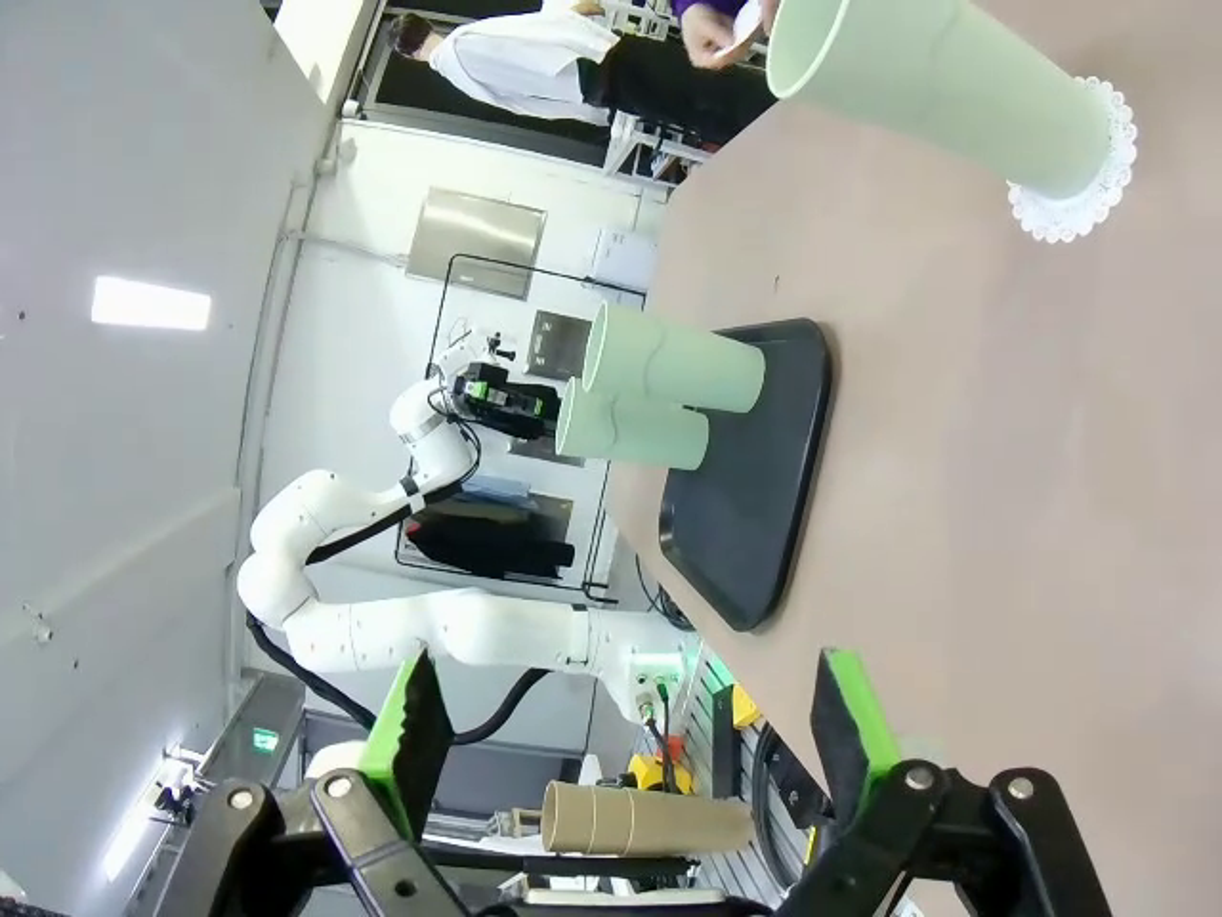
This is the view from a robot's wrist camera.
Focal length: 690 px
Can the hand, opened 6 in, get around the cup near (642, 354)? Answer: yep
